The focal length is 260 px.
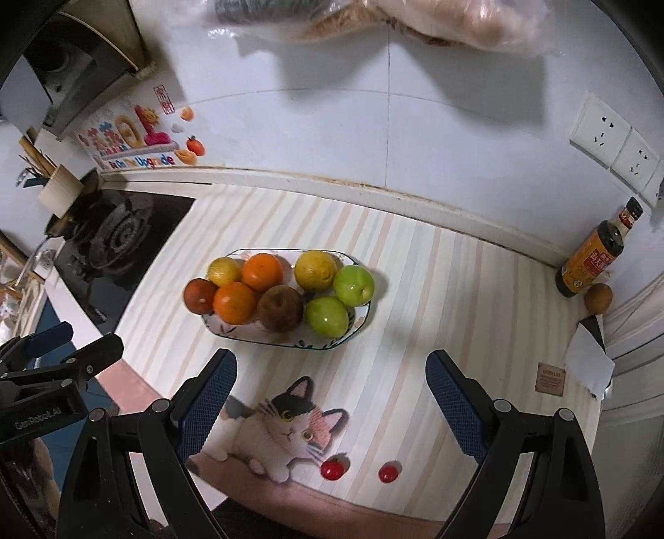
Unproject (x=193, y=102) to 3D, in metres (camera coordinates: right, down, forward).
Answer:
(-0.271, -0.358, 0.364)

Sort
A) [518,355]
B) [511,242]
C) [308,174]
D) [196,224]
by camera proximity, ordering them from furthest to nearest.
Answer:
[196,224] > [308,174] > [511,242] > [518,355]

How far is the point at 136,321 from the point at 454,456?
1.990 ft

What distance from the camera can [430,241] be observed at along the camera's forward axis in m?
0.43

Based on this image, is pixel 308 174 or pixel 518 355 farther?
pixel 308 174

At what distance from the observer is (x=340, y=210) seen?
47.8cm

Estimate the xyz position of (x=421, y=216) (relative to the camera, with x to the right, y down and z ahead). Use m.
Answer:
(0.169, -0.120, 0.440)

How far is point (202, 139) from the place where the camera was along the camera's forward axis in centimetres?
45.9

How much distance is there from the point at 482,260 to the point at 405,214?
166mm

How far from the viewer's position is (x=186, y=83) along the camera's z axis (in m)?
0.32

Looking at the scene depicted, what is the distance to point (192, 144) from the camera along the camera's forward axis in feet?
1.58

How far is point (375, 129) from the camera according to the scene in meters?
0.34

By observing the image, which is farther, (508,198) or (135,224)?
(135,224)

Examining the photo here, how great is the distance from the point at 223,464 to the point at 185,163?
685 mm

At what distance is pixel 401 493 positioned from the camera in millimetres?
247

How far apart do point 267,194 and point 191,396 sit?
1.680ft

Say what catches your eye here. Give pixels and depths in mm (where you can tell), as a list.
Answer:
- white patterned plate [265,337]: 357 mm
- small brown fruit [598,299]
- sauce bottle [595,253]
- gas stove [116,236]: 510 mm

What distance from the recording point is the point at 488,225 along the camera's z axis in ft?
1.27
